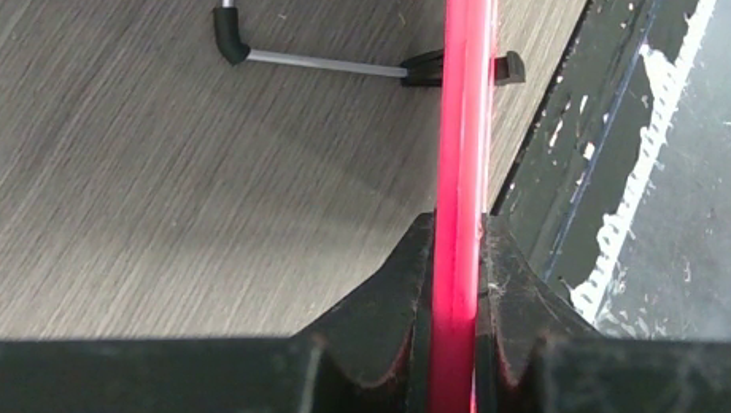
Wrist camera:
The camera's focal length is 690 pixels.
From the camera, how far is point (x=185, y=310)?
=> 12.8 inches.
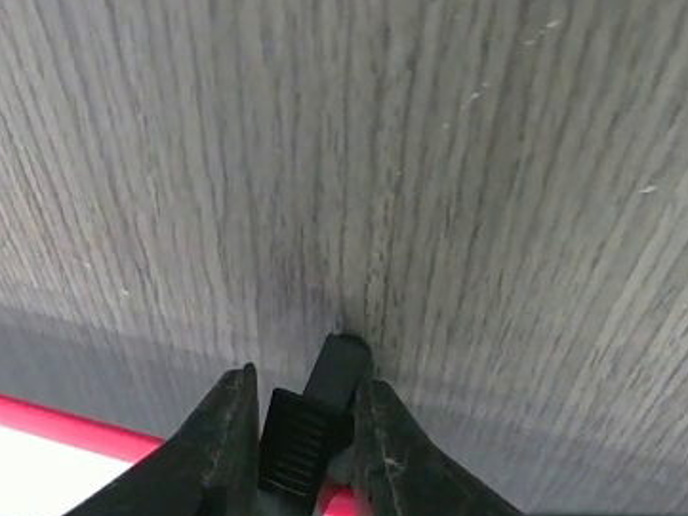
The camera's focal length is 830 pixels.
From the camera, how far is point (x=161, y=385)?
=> 7.7 inches.
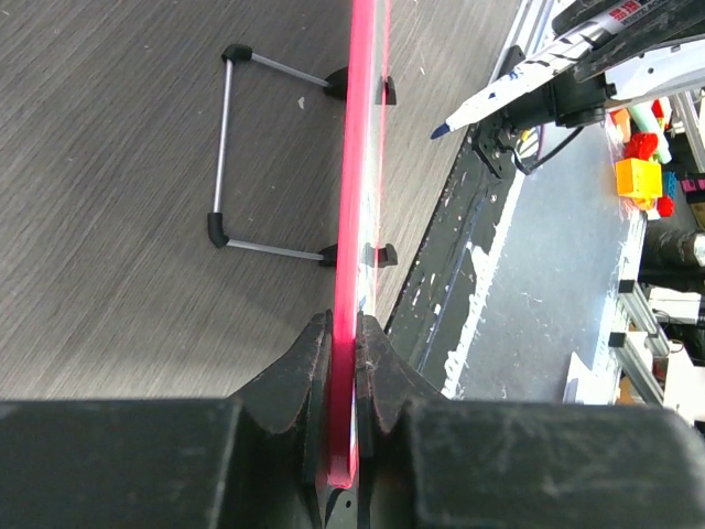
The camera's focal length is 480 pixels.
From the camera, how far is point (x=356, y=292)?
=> 4.8 inches.
